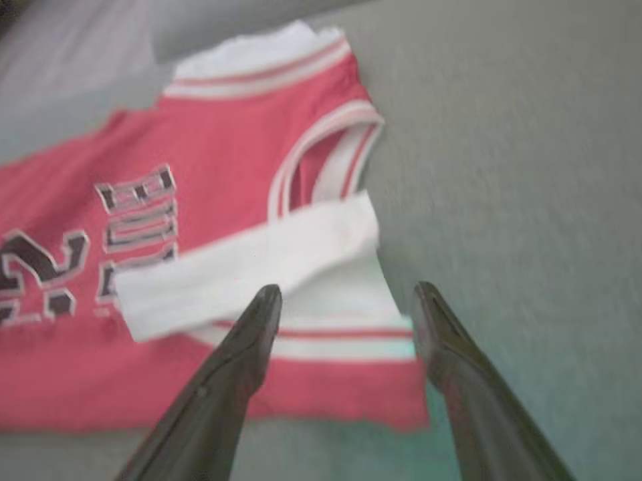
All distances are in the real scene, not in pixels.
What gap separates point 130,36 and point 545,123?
5.482 ft

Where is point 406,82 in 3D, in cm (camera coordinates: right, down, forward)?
(5.6, -10.4, 22.1)

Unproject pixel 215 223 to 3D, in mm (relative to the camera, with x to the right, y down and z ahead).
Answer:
(-64, -10, 204)

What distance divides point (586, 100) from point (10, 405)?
1.231 ft

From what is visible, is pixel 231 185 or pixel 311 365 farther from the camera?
pixel 231 185

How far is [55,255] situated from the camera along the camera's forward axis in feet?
0.765

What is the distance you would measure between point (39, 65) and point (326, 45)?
74.59 inches

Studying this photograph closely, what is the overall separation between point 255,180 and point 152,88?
18.2 centimetres

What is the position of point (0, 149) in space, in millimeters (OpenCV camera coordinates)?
(-331, -93, 353)

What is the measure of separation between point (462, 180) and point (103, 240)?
22.7 centimetres

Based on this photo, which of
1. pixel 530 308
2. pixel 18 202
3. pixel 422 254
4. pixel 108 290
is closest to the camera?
pixel 530 308

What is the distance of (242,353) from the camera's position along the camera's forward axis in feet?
0.266

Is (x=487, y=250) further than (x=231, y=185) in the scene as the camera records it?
No

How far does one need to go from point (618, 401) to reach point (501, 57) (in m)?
0.206

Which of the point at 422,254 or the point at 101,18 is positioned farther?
the point at 101,18

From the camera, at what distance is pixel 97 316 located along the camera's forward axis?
7.65 inches

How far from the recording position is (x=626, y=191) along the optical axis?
0.489ft

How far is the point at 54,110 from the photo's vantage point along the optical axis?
0.363 metres

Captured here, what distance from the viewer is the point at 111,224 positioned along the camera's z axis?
0.230 metres

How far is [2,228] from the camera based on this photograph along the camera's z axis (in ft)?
0.877

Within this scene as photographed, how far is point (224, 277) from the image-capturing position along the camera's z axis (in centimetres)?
16.4

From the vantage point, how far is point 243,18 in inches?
19.55

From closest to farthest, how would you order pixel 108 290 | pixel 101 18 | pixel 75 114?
pixel 108 290 < pixel 75 114 < pixel 101 18
